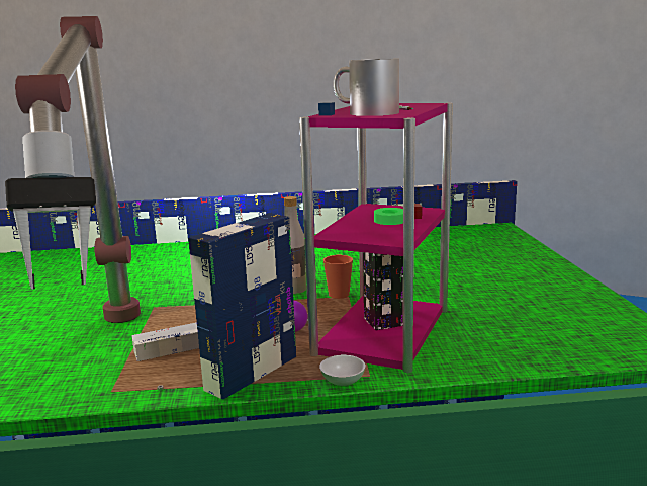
what is distance between the surface at 411,192 and the surface at 205,301
(A) 32.2 in
(B) 15.1 in
(B) 15.1 in

distance from camera to the box at 243,302?
(A) 41.4 in
(B) 23.5 in
(A) 41.4 in

Distance of the surface at 422,305 from the lens?
(A) 25.7 in
(B) 113.4 in
(C) 54.0 in
(C) 54.0 in

